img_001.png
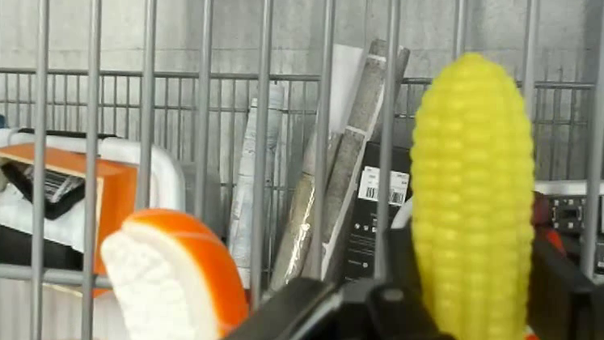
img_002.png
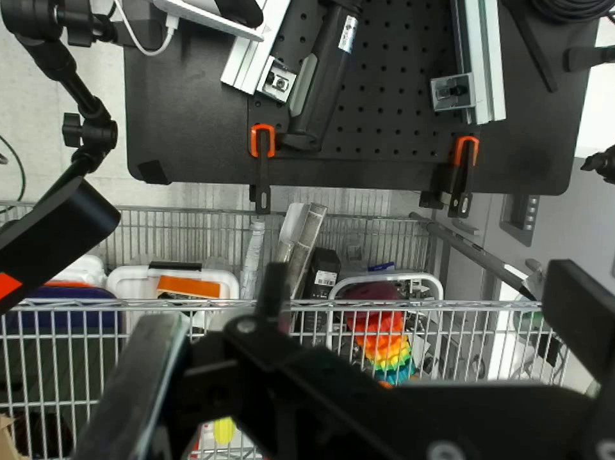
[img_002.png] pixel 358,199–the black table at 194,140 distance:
84.3 cm
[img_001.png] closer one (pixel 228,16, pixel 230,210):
pixel 230,210
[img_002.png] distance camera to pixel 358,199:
139.3 cm
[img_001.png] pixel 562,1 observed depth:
84.5 cm
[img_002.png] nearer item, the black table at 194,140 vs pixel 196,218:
the black table at 194,140
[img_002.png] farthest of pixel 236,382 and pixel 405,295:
pixel 405,295
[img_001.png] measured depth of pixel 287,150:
81.9 cm
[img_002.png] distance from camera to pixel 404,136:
63.5 cm
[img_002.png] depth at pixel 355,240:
139.5 cm
